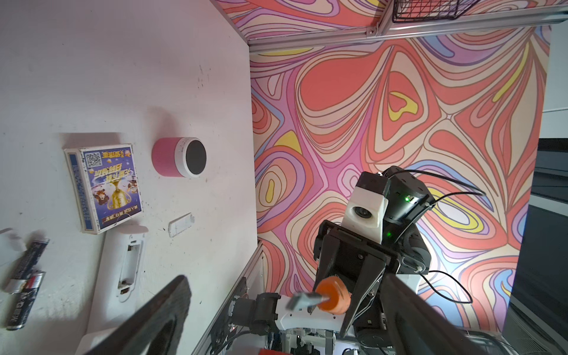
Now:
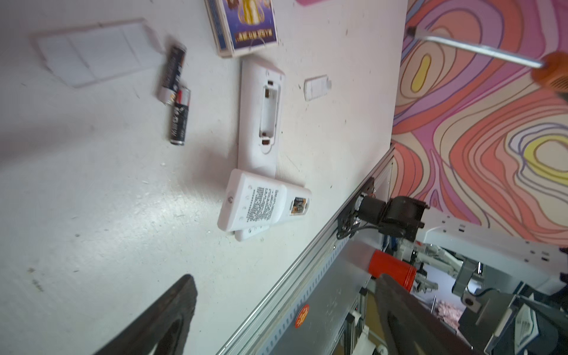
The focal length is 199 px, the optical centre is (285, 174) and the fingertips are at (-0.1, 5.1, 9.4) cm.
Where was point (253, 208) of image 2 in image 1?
out of view
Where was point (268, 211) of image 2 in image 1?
out of view
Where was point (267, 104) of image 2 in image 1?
[130, 255]
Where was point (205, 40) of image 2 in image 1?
[71, 224]
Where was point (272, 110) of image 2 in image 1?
[134, 260]
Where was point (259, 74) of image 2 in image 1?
[122, 239]
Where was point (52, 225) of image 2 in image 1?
out of view
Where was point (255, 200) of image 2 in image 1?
out of view
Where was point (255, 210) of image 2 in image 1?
out of view
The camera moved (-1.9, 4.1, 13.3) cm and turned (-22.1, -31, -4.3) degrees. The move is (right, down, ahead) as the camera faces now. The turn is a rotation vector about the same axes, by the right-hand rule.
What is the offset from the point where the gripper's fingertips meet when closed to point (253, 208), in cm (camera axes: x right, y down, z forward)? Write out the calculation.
Match in image 1: out of view, so can't triangulate
Depth by eye ≈ 18.3 cm
Right of the camera ≈ -3.0 cm
Down from the camera ≈ 2.9 cm
Offset = (right, down, depth) − fingertips = (-3.0, 2.9, 18.3) − (-0.1, 5.1, 9.4) = (-2.9, -2.2, 8.9) cm
Is that point where the fingertips would close? no
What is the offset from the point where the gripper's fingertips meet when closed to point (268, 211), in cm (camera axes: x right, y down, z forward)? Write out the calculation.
Match in image 1: out of view, so can't triangulate
Depth by eye ≈ 20.6 cm
Right of the camera ≈ -1.8 cm
Down from the camera ≈ 3.6 cm
Offset = (right, down, depth) − fingertips = (-1.8, 3.6, 20.6) − (-0.1, 5.1, 9.4) = (-1.7, -1.5, 11.2) cm
Is that point where the fingertips would close? no
